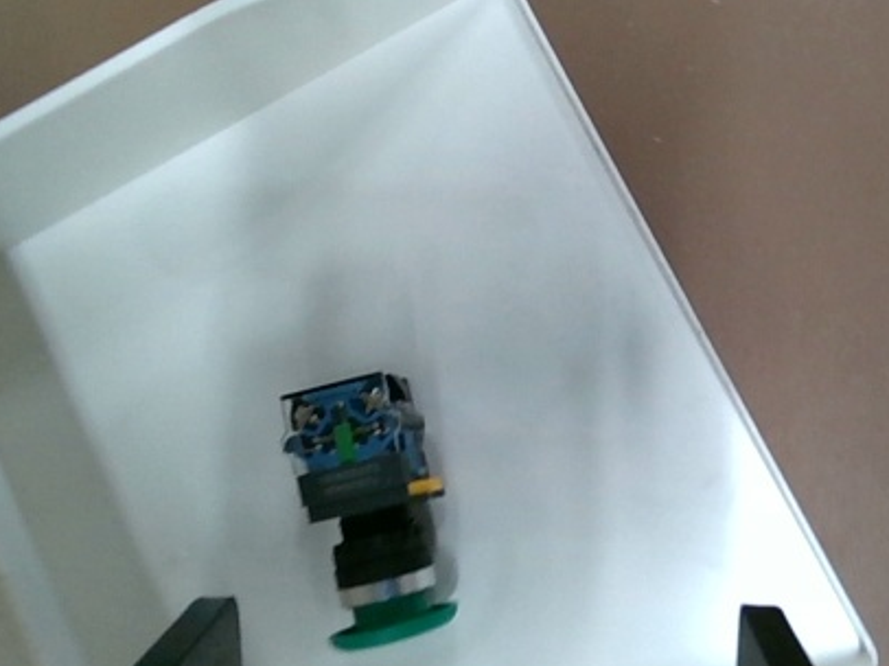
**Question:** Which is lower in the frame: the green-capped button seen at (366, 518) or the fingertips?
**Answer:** The fingertips

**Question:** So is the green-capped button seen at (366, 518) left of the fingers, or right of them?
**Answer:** Left

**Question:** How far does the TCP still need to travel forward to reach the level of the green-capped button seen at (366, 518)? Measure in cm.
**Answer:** 8.5 centimeters

